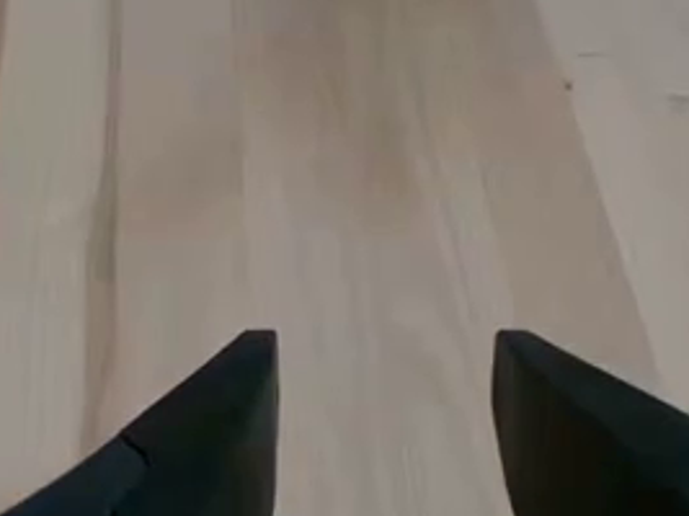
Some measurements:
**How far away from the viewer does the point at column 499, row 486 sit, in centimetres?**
About 27.2 cm.

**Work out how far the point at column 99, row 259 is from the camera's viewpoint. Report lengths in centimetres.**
About 29.1 cm.

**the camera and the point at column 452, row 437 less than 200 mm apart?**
No.

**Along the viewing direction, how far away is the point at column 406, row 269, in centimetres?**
About 30.5 cm.

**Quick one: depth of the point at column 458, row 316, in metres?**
About 0.300 m.

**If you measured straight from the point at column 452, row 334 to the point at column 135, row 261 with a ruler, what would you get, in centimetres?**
About 11.4 cm.

